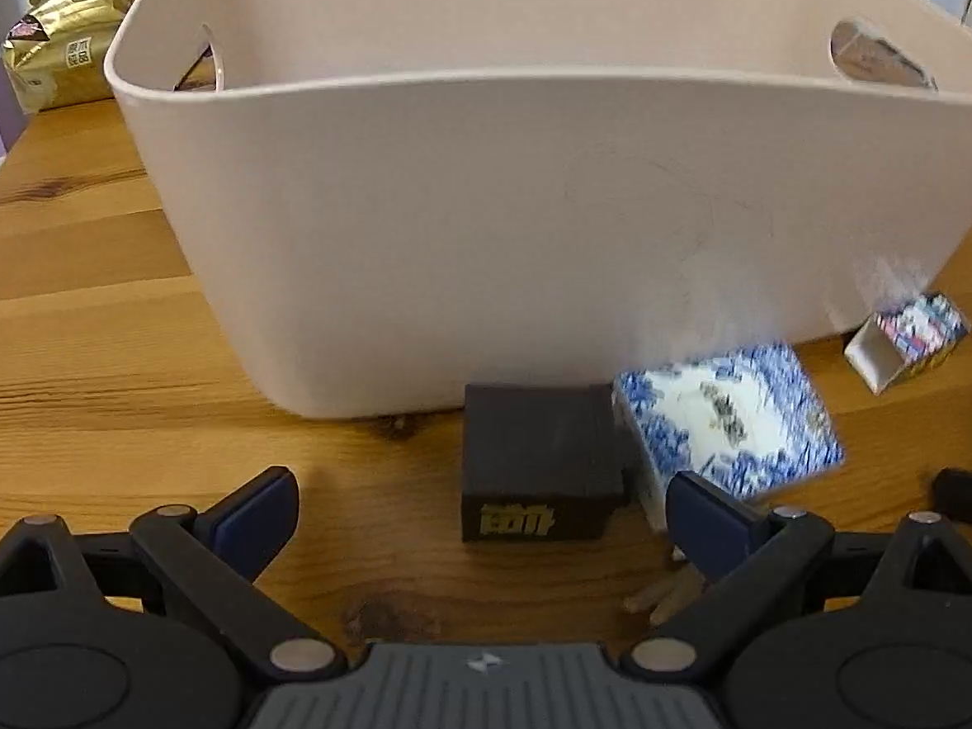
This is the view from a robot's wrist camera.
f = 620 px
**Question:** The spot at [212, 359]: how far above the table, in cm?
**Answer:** 0.0

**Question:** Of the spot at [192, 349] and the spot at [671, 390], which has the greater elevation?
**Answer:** spot at [671, 390]

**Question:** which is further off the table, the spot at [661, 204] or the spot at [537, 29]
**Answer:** spot at [661, 204]

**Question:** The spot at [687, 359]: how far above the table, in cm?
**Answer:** 2.2

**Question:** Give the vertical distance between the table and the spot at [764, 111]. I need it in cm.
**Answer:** 11.1

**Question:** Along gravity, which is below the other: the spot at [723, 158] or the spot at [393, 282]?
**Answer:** spot at [393, 282]

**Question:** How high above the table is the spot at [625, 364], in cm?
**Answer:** 2.5

